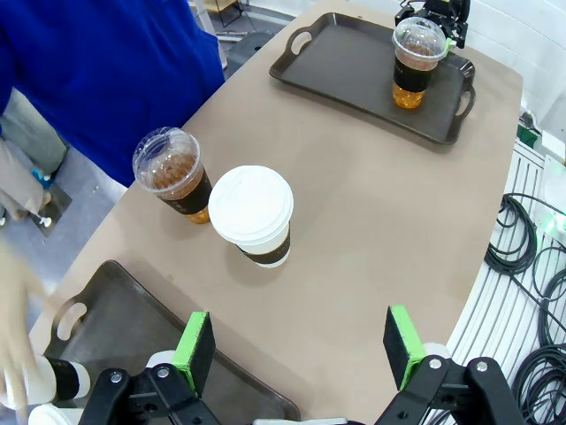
Point (89, 56) sits forty centimetres from the camera.
Of point (80, 202) and point (374, 264), the one farther from the camera is point (80, 202).
Along the camera's viewing axis, point (355, 274) is forty-five centimetres out.
The depth of point (505, 166) is fifty centimetres.
Along the camera's viewing axis, point (64, 378) is thirty-four centimetres out.
Relative to the camera, point (353, 173) sits at a depth of fifty-two centimetres.
